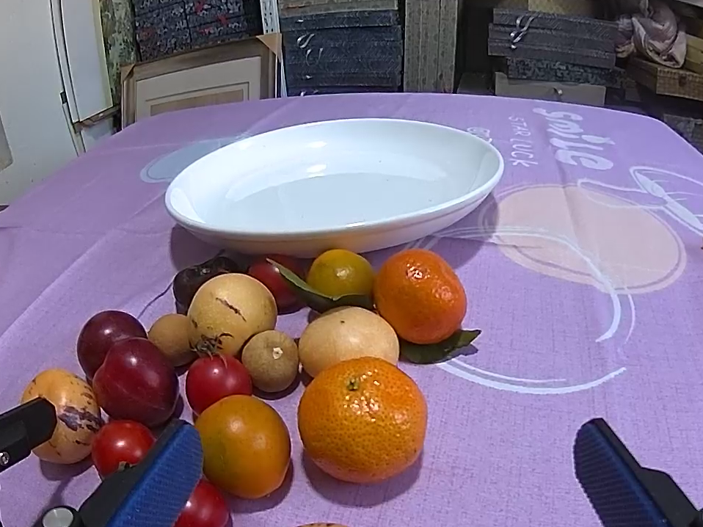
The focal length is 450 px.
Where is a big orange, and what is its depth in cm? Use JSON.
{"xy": [363, 412], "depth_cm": 14.8}
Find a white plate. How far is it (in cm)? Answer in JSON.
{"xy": [330, 184], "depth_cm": 37.3}
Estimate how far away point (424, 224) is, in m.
0.251
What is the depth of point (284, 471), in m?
0.155
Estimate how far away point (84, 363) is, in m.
0.190
